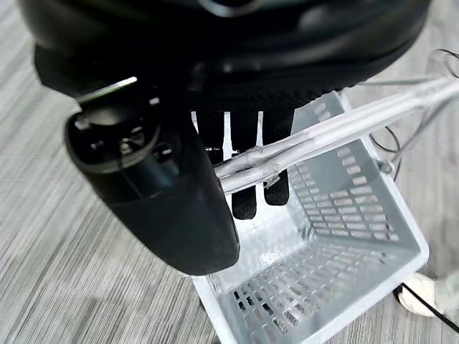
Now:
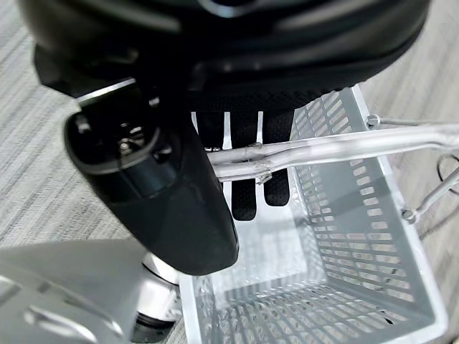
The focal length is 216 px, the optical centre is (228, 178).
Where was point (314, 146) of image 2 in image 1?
moved
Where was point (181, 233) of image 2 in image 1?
on the gripper
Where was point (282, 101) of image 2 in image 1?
on the gripper
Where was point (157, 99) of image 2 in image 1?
on the gripper
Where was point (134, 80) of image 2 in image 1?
on the gripper
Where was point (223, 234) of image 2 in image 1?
on the gripper
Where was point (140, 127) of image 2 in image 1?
on the gripper
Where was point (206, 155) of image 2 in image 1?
on the gripper
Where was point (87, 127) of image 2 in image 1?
on the gripper
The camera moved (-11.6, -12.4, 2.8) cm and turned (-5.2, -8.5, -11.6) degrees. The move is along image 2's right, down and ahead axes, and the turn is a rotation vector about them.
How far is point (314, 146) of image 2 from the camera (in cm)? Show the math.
In image 1: it moved, so can't triangulate
Depth ≈ 9.7 cm
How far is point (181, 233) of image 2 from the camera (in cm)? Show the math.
In image 1: it moves with the camera, so can't triangulate
Depth ≈ 7.1 cm
